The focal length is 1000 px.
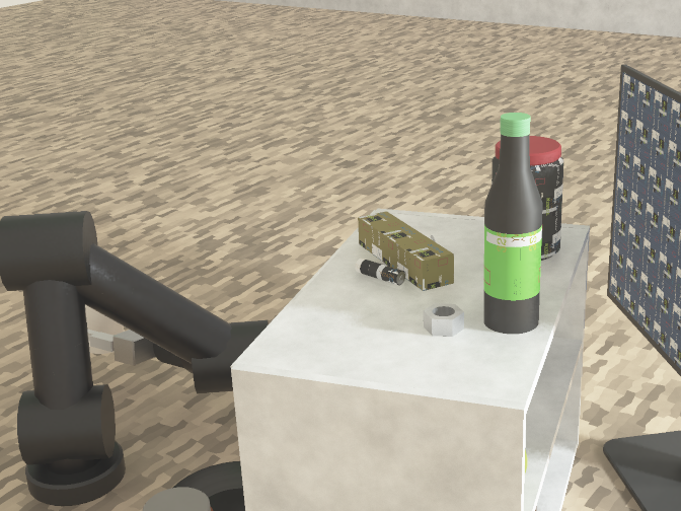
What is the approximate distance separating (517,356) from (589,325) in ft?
2.766

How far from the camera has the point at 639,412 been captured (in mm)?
1549

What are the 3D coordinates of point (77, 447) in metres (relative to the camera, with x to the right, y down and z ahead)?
(-0.360, 0.263, 1.386)

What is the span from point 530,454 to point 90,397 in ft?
2.019

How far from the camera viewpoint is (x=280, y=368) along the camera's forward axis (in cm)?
102.7

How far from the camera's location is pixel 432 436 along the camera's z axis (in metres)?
0.976

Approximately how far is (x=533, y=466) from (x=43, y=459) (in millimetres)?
685

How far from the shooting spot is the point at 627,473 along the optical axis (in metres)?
1.388

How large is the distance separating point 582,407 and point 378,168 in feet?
4.200

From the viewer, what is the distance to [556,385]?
1.289 meters

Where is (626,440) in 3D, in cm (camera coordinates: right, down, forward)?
(42.0, 27.1, 146.3)

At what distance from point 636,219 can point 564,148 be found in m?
1.409

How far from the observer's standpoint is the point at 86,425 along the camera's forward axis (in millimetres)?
1379

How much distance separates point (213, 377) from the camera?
4.849 ft

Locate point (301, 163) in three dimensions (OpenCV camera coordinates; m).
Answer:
(-0.108, -0.255, 2.801)

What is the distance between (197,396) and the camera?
166.0 centimetres

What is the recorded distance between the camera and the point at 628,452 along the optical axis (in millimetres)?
1434
